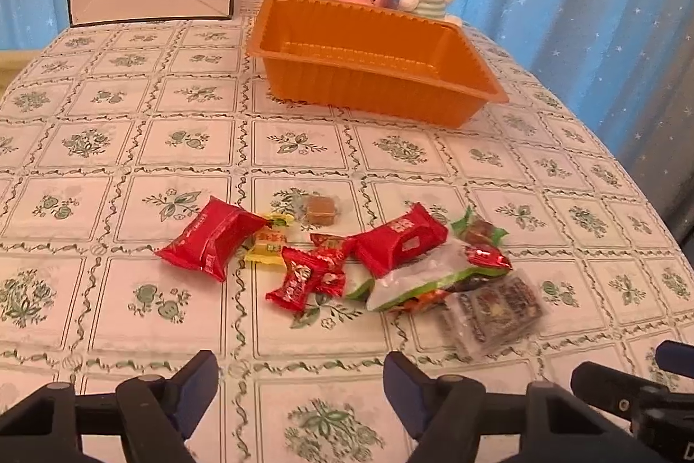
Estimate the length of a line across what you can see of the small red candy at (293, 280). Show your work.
True span ≈ 3.8 cm
Edges: (281, 306), (308, 252)
Span in the image = √((308 - 281)² + (306 - 252)²) = 60 px
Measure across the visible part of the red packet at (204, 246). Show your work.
True span ≈ 5.3 cm
Edges: (187, 269), (235, 206)
Span in the image = √((235 - 187)² + (269 - 206)²) = 79 px
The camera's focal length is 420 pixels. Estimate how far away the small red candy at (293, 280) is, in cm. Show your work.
Depth = focal length × true span / span in the image = 420 × 3.8 / 60 = 26.6 cm
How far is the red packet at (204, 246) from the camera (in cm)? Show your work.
Depth = focal length × true span / span in the image = 420 × 5.3 / 79 = 28.2 cm
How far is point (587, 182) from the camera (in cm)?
41.8
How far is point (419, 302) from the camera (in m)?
0.254
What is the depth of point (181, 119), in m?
0.389
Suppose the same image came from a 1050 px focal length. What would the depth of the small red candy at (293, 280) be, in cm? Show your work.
Depth = focal length × true span / span in the image = 1050 × 3.8 / 60 = 66.5 cm
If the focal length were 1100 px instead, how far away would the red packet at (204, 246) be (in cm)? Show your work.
Depth = focal length × true span / span in the image = 1100 × 5.3 / 79 = 73.8 cm
